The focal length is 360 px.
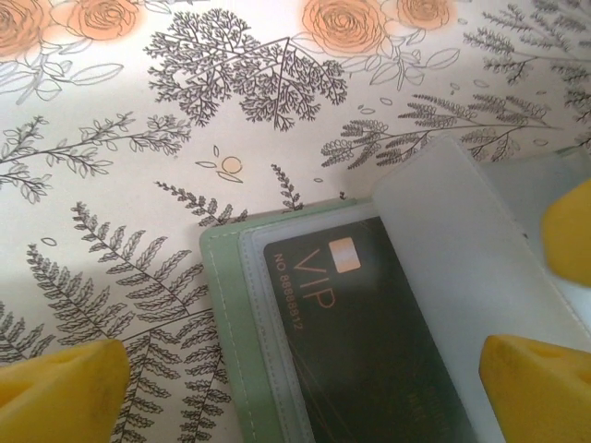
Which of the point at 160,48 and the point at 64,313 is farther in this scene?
the point at 160,48

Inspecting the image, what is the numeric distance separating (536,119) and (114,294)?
0.187 m

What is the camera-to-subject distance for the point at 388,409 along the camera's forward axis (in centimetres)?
10.8

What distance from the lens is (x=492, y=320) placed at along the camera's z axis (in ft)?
0.315

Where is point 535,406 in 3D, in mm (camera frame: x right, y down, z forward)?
(49, 38, 74)

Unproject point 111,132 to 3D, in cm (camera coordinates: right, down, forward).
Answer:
(-7.2, -3.4, 13.7)

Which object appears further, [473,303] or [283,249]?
[283,249]

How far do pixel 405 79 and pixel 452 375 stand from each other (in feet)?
0.398

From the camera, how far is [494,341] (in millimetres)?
88

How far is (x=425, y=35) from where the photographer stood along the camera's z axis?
6.65 inches

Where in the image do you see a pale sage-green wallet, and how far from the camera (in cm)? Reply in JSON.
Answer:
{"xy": [225, 315], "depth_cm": 11.5}

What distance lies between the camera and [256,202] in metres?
0.134

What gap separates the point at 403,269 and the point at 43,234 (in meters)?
0.124

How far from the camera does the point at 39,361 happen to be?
7.8cm

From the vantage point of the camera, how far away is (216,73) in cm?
15.0

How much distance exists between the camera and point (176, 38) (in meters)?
0.154

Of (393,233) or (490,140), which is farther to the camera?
(490,140)

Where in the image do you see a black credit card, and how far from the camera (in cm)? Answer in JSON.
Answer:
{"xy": [369, 341], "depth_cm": 11.4}

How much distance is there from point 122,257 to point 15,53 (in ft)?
0.321
